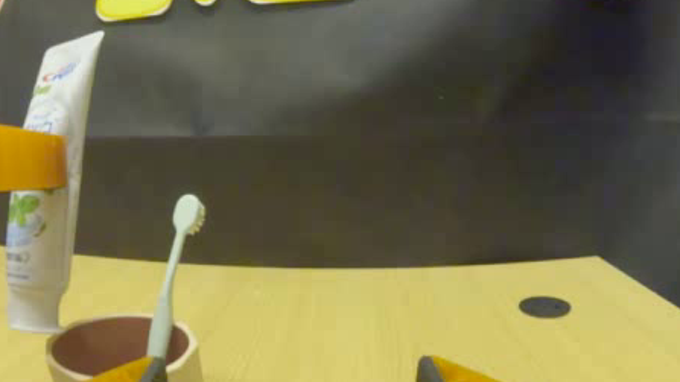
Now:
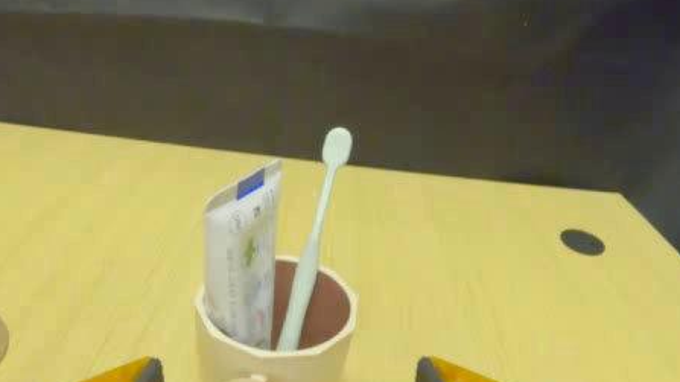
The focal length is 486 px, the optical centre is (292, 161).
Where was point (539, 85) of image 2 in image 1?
[475, 157]
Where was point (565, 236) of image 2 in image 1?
[525, 304]
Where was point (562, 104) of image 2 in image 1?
[504, 171]
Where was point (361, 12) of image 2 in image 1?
[283, 113]
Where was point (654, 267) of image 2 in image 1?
[631, 315]
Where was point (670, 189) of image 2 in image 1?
[650, 239]
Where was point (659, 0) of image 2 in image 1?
[583, 43]
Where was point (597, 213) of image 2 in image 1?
[564, 277]
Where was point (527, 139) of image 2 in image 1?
[476, 214]
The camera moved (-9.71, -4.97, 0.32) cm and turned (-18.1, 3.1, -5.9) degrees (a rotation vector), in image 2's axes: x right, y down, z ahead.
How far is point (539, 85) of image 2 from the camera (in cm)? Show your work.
Match in image 1: (475, 157)
Lens distortion: too large to triangulate
Depth ≈ 49.7 cm
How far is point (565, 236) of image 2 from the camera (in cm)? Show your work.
Match in image 1: (525, 304)
Lens distortion: too large to triangulate
Depth ≈ 44.3 cm
